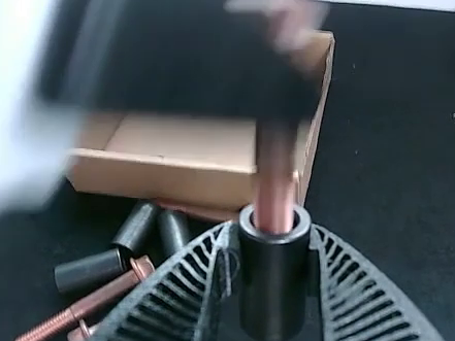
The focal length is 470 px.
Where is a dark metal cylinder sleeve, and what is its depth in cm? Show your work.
Pixel: (273, 260)
Edges: (241, 274), (307, 274)
Apparent size = 307 - 241 = 66 px
Actual size ≈ 1.7 cm
Distance = focal length × actual size / apparent size = 470 × 1.7 / 66 = 12.1 cm
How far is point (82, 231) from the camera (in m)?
0.308
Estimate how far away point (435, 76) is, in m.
0.410
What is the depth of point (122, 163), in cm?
29.1
